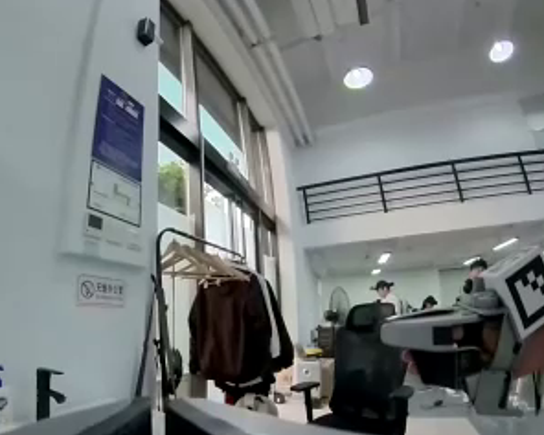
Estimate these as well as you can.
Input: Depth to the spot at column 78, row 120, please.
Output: 0.86 metres
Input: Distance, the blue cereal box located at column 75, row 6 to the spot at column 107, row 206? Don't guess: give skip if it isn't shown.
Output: skip
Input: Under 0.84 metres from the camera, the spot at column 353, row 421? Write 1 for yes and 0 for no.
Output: 0
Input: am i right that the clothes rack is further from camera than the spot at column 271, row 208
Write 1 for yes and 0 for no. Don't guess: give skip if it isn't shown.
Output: 0
